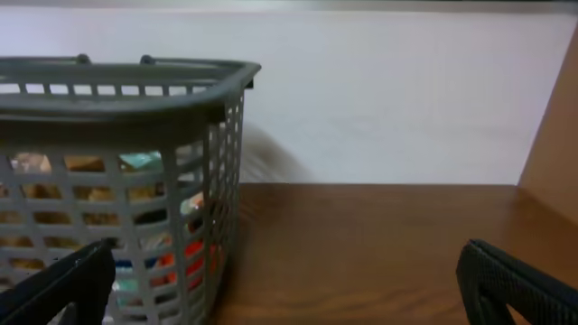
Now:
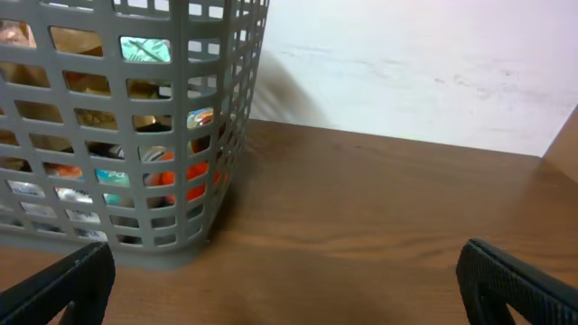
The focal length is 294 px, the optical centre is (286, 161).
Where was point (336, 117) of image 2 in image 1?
[320, 172]
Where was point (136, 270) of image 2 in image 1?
out of view
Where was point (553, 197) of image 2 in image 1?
[529, 226]
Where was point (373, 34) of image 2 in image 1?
[342, 98]
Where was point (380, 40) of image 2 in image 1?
[349, 102]
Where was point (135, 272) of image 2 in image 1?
out of view
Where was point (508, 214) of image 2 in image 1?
hidden
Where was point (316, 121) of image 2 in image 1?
[302, 178]
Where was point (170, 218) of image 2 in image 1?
[175, 310]
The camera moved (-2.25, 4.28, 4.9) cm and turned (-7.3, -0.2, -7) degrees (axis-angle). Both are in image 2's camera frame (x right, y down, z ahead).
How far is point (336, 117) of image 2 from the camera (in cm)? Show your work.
In image 1: (320, 172)
Lens distortion: small
Without the rotation = (320, 172) rotated by (7.3, 0.2, 7) degrees = (322, 139)
Parallax in y = 139 - 117 = 22 px
Pixels from centre = 139 - 161 = -22 px
Depth = (focal length * move down - pixels from centre * move ahead) / parallax = (294 * 4.28 - (-22) * 4.9) / 22 = (1258.32 - (-107.8)) / 22 = 1366.12 / 22 = 62.1 cm
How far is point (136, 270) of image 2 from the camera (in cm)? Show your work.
In image 1: out of view, so can't triangulate
Depth by eye ~ 28.4 cm
